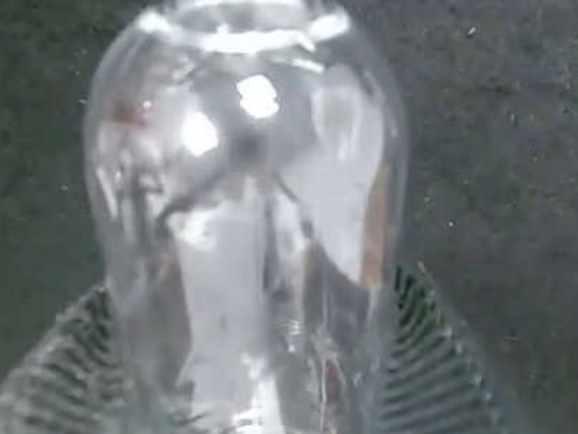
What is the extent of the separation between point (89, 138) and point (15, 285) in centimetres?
4.5

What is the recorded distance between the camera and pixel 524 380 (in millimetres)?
189

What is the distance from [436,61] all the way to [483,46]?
0.045 ft

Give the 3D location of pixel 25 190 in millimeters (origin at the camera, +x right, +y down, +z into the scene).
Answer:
(-70, -7, 172)

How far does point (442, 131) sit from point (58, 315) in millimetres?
115

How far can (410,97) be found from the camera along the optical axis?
0.17m

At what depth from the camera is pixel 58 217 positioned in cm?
17.4

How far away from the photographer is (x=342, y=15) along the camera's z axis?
0.16m

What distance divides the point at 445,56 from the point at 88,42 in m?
0.10

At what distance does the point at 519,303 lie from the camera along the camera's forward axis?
0.19 metres

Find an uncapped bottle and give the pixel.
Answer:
[248,138]

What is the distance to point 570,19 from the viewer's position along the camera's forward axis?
0.18 metres

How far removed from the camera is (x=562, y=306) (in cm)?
18.7

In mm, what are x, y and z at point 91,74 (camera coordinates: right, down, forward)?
(-51, -37, 166)

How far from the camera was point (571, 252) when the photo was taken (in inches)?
7.30
